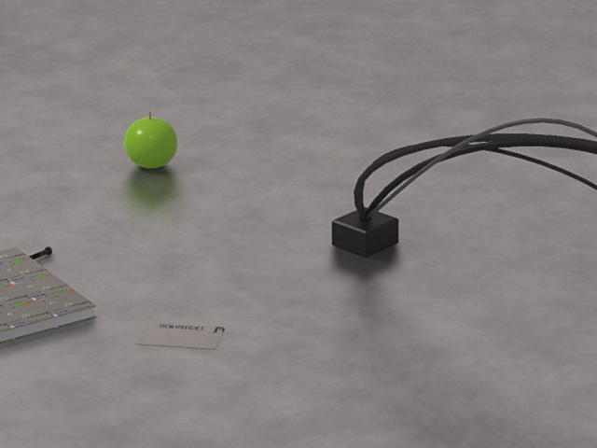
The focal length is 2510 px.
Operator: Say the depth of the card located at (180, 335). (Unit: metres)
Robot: 2.66 m.
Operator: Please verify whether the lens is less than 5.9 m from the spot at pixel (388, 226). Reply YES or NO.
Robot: YES.
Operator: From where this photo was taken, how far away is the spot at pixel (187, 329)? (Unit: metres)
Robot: 2.67 m.
